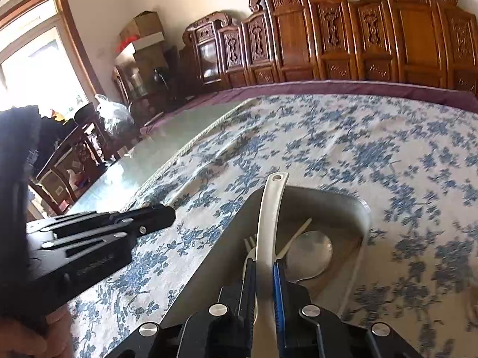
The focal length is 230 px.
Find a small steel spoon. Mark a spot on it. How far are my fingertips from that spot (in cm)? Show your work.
Where the fingertips would meet: pixel (266, 273), depth ≈ 12.9 cm
Small steel spoon: pixel (308, 256), depth ≈ 21.5 cm
Forward = object depth - fingertip depth = 21.5 - 12.9 = 8.6 cm
Right of the fingertips ≈ 4.3 cm
Down from the fingertips ≈ 0.7 cm
Straight-line distance = √(forward² + right² + down²) = √(8.6² + 4.3² + 0.7²) = 9.6 cm
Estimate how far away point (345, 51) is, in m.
0.899
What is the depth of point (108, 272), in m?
0.093
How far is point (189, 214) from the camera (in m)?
0.330
